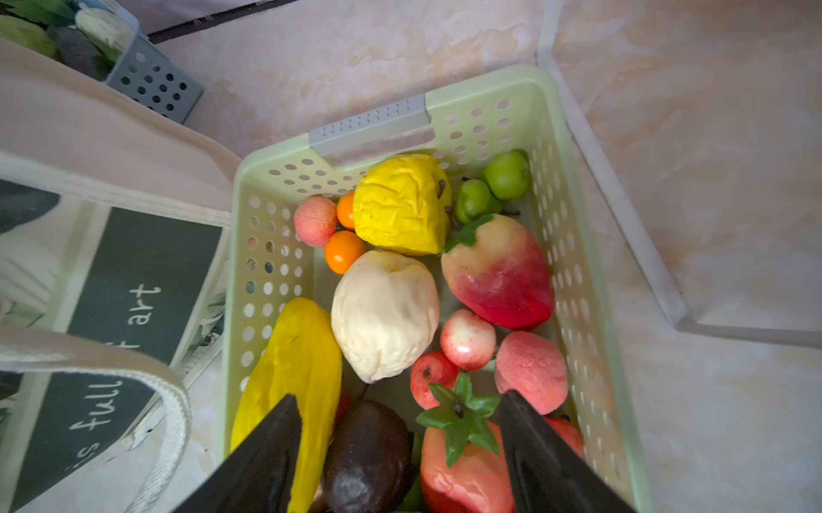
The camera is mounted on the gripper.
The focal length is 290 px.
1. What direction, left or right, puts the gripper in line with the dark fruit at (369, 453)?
left
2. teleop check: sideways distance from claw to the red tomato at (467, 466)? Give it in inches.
right 1.5 in
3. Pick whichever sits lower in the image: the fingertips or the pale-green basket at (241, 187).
the fingertips
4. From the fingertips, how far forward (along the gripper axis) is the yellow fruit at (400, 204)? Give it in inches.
around 4.3 in
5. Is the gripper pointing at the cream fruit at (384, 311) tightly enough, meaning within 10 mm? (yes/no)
no
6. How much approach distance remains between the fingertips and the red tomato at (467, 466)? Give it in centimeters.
around 2.4 cm
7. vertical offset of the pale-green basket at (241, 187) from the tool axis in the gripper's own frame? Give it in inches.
up 1.1 in
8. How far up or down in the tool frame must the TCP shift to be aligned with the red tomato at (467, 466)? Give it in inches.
down 3.1 in
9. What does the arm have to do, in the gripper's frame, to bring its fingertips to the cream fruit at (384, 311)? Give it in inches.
left 0.3 in, then down 0.8 in, then forward 2.8 in
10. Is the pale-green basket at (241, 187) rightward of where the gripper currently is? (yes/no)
no
